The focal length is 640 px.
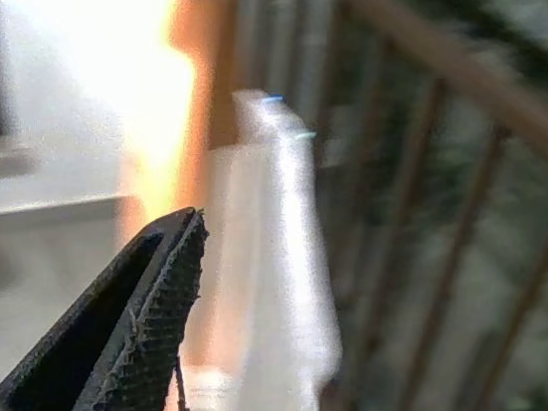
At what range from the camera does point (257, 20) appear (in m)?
1.188

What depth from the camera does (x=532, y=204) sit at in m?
0.660

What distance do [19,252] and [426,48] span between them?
1563 mm

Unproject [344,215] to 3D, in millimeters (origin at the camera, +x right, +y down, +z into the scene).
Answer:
(118, 17, 1043)

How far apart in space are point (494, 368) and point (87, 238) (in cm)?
151.2

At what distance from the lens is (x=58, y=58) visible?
1.873 metres

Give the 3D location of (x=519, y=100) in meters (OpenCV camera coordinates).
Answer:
(0.246, -0.106, 0.618)

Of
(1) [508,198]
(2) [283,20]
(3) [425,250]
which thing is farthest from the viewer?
(2) [283,20]

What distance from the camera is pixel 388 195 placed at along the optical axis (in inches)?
35.94

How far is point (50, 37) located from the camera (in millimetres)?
1836

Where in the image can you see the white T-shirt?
(275, 287)

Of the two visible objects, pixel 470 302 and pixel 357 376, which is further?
pixel 357 376

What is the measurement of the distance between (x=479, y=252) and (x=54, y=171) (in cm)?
158.9

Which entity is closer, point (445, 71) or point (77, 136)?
point (445, 71)

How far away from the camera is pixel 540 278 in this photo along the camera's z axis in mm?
668

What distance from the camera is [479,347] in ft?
2.602

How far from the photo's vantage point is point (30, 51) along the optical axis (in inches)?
72.72

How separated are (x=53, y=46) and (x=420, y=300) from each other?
4.424ft
